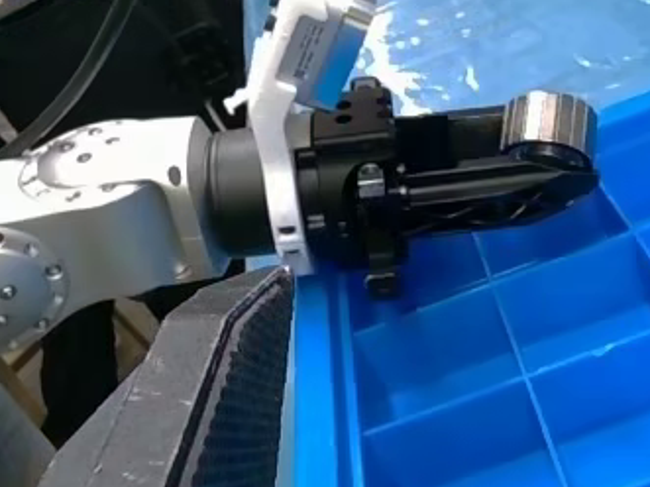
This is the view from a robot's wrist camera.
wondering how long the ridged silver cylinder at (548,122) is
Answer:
About 1.2 inches
